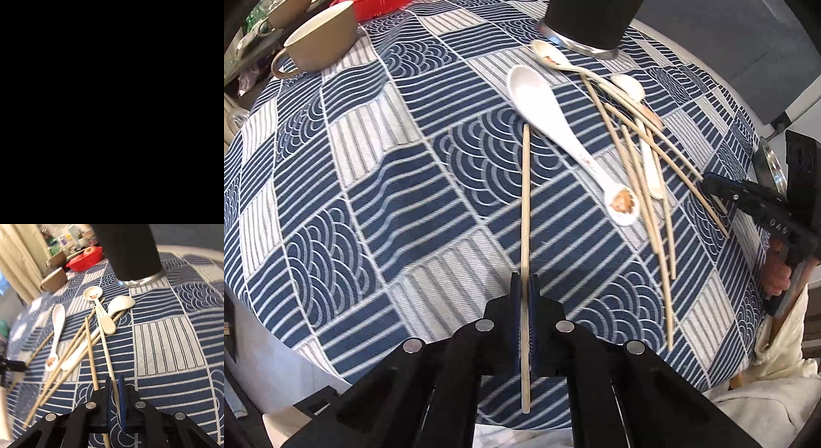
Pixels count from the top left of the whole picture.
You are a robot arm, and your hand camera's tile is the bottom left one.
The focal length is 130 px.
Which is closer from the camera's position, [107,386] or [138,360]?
[107,386]

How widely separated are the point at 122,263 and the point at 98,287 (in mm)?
78

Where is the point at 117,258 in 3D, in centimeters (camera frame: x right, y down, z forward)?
(0.9, -14.4, 21.1)

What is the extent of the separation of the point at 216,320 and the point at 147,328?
9.4 cm

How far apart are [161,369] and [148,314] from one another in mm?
83

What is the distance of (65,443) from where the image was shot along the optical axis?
1.52 inches

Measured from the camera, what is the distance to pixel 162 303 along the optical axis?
0.180 m

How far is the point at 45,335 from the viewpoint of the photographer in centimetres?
26.5

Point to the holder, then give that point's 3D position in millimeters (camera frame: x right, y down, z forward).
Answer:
[127, 243], at (25, -158, 178)

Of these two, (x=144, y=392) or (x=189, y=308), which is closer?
(x=144, y=392)

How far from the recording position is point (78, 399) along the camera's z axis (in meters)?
0.133

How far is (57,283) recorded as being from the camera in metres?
0.422

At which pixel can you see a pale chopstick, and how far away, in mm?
(107, 351), 160 mm

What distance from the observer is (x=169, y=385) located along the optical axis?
10.6 cm

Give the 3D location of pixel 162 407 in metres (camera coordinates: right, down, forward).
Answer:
(0.045, 0.062, 0.095)

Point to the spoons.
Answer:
(98,306)

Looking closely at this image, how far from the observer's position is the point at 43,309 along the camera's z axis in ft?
1.282

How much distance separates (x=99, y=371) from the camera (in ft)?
0.487

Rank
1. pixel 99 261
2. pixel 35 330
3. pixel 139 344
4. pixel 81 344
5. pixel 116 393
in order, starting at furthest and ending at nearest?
pixel 99 261, pixel 35 330, pixel 81 344, pixel 139 344, pixel 116 393

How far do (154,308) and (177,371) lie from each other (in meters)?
0.101
